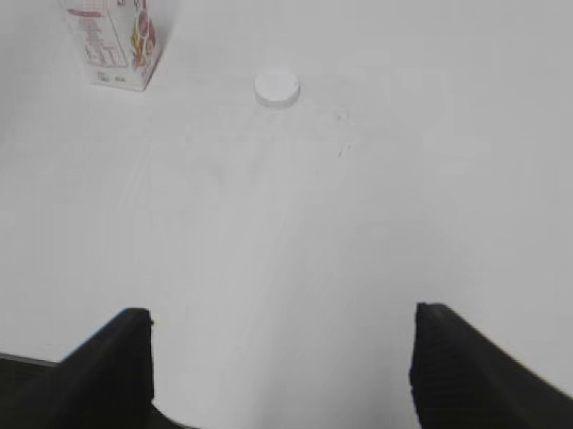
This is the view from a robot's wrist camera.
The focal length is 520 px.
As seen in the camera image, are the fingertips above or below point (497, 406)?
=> Above
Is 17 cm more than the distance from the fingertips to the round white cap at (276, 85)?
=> No
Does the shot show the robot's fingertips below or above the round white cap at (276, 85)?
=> Below
